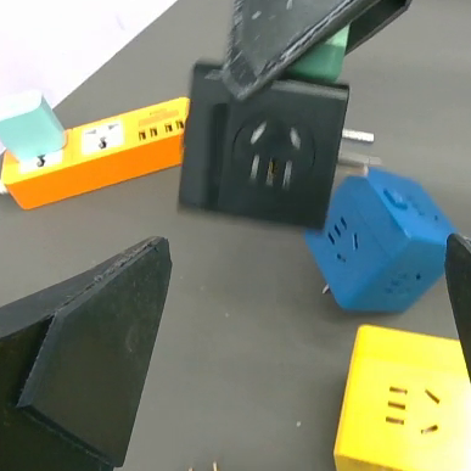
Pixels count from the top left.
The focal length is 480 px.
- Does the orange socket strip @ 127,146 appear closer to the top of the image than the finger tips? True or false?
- true
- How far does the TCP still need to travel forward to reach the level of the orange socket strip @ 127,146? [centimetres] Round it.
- 18 cm
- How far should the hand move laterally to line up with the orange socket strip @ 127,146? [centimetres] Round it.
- left by 14 cm
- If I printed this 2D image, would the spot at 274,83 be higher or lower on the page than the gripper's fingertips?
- higher
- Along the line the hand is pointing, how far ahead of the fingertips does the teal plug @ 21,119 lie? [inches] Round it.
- 7 in
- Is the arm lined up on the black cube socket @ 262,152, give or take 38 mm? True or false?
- true
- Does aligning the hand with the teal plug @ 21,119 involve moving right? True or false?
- false
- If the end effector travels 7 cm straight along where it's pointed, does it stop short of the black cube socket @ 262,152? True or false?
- false
